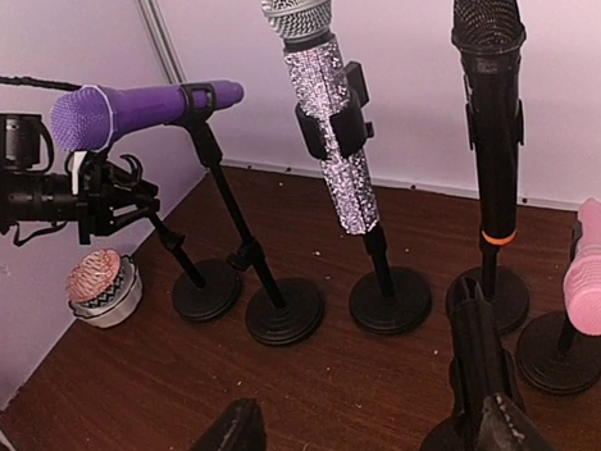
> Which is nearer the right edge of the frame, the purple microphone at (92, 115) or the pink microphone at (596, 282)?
the pink microphone
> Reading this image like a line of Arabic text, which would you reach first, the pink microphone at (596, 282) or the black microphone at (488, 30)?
the pink microphone
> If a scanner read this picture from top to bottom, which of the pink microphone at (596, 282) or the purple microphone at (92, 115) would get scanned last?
the pink microphone
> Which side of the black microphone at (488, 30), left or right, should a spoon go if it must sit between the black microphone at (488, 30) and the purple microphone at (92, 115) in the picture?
left
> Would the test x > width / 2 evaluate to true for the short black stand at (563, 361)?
yes
